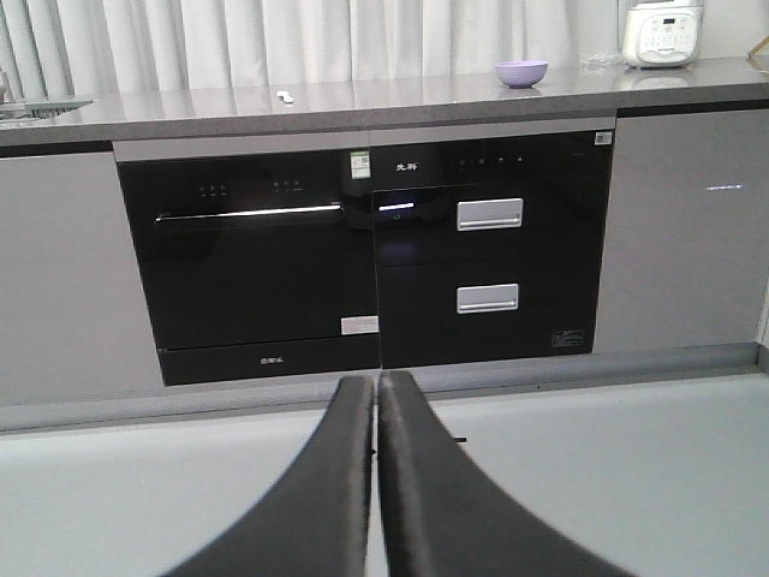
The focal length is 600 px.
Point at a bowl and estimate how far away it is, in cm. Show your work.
Position in the image: (517, 72)
Edges: (498, 73), (543, 73)
Apparent size = 543 − 498 = 45 px
Actual size ≈ 11.0 cm
Distance from the camera = focal length × actual size ÷ apparent size = 600 × 11.0 ÷ 45 = 146.7 cm
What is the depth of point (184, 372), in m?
1.59
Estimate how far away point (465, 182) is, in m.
1.45
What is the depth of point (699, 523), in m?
1.23
